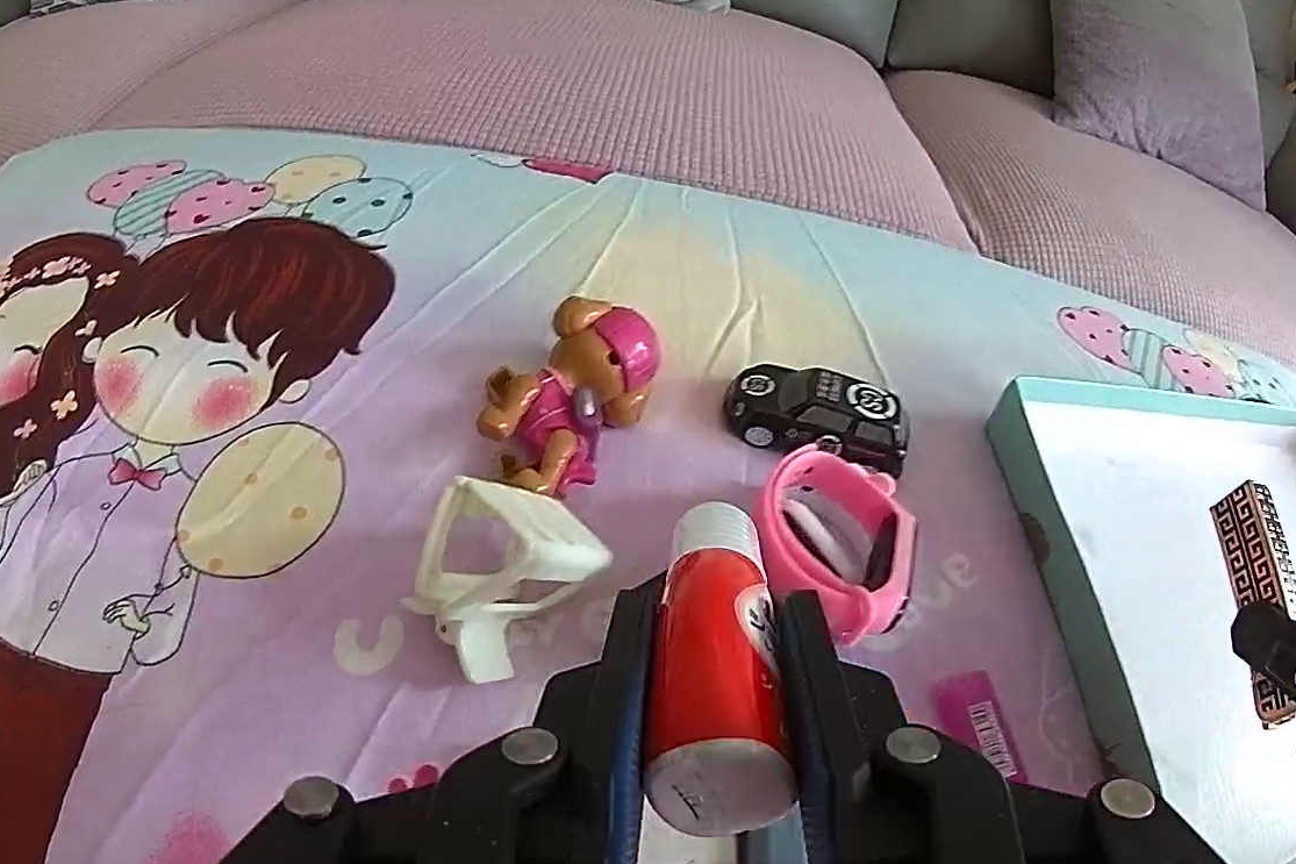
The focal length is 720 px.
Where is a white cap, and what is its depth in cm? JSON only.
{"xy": [715, 523], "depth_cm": 13.6}
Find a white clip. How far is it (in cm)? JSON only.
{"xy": [553, 550], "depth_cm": 16.9}
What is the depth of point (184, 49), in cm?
50.5
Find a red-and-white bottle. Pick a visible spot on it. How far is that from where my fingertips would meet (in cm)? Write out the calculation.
Where the fingertips would meet: at (708, 616), depth ≈ 13.1 cm
Red-and-white bottle: at (715, 744), depth ≈ 8.8 cm
Ahead = object depth − fingertip depth = 8.8 − 13.1 = -4.3 cm
Right of the fingertips ≈ 0.1 cm
Down from the fingertips ≈ 0.7 cm
Distance = √(ahead² + right² + down²) = √((-4.3)² + 0.1² + 0.7²) = 4.4 cm
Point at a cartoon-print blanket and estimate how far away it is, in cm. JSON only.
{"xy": [115, 476], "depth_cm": 19.4}
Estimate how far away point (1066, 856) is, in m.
0.062
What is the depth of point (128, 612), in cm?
16.4
